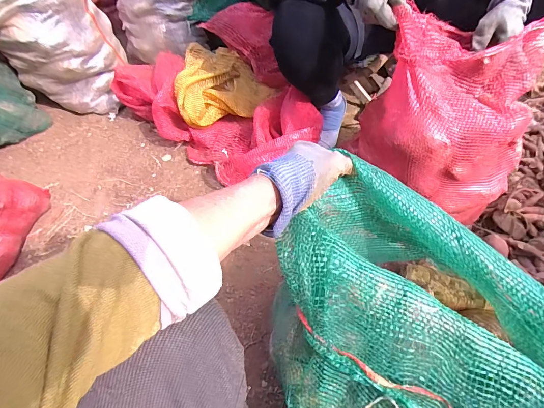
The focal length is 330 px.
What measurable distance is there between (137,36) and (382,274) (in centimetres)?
119.4

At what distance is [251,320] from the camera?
2.295 feet

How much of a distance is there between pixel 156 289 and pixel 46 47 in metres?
0.907

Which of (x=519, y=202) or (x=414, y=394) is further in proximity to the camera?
(x=519, y=202)

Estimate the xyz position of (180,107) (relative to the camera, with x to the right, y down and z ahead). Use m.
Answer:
(-0.234, -0.253, 0.881)

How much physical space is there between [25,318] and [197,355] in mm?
126

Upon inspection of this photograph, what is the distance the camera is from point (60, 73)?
0.935 meters

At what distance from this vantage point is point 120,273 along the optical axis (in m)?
0.216

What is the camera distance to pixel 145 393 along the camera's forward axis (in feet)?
0.814

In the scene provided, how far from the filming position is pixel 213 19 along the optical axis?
1036mm

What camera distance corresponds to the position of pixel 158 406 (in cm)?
24.7

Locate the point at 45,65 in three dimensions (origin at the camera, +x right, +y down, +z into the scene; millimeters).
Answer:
(-606, -374, 940)

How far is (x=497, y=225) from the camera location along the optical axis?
737mm

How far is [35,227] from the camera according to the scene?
34.88 inches

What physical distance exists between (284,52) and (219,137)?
1.096ft

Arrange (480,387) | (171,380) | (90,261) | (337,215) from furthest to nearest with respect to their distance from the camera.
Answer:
(337,215)
(480,387)
(171,380)
(90,261)

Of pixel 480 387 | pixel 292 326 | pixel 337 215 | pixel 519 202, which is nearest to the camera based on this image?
pixel 480 387

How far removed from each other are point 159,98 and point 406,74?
2.083 ft

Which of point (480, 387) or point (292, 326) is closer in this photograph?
point (480, 387)

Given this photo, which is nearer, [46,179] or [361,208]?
[361,208]

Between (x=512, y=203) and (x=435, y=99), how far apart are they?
381 millimetres

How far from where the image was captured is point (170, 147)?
99.9 centimetres

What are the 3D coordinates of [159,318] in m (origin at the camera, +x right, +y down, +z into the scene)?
(-0.078, 0.080, 0.236)
